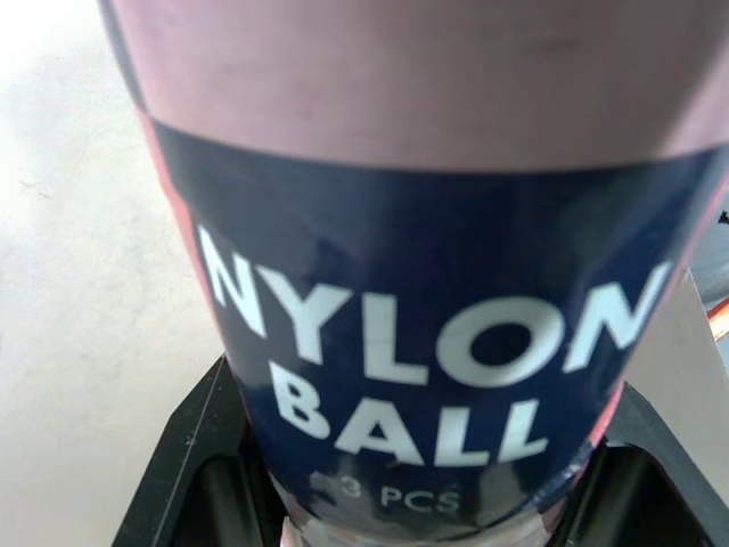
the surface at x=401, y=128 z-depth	38 mm
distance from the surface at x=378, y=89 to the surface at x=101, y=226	132 mm
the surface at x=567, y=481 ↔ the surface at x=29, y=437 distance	136 mm
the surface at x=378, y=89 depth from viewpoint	37 mm
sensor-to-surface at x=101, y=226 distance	139 mm
